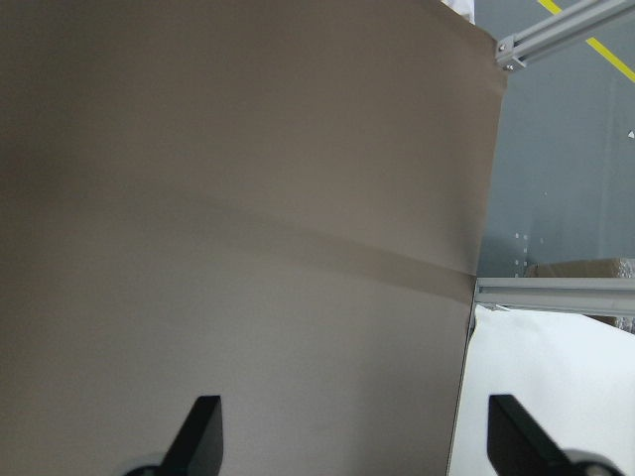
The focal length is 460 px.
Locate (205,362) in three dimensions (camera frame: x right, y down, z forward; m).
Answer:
(-0.105, 0.118, 0.427)

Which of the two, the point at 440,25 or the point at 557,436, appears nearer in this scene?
the point at 440,25

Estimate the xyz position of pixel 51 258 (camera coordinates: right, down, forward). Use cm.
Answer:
(-21.8, 1.8, 37.3)

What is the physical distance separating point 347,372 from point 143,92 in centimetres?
34.9

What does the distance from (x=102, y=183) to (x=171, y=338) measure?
14.9cm

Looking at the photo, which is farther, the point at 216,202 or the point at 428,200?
the point at 428,200

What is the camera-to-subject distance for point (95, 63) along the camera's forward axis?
1.318ft

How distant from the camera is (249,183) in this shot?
0.46 metres

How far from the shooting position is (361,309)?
1.695ft

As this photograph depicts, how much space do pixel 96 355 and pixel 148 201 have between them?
13.8 cm

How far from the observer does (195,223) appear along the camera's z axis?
1.419 feet

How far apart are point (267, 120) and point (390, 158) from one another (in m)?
0.16

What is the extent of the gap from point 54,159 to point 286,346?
0.27m

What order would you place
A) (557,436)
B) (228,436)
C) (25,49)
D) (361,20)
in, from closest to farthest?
1. (25,49)
2. (228,436)
3. (361,20)
4. (557,436)

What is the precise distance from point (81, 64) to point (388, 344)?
418 mm

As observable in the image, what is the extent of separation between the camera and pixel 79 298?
1.247 feet

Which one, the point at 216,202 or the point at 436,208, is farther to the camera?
the point at 436,208

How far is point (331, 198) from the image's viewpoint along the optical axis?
509mm

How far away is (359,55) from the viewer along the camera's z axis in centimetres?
54.6

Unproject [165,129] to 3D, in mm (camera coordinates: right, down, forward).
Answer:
(-142, -99, 426)

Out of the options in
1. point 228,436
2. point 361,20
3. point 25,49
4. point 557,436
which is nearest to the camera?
point 25,49

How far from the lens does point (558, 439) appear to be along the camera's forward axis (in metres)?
0.71

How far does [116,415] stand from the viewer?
0.39m
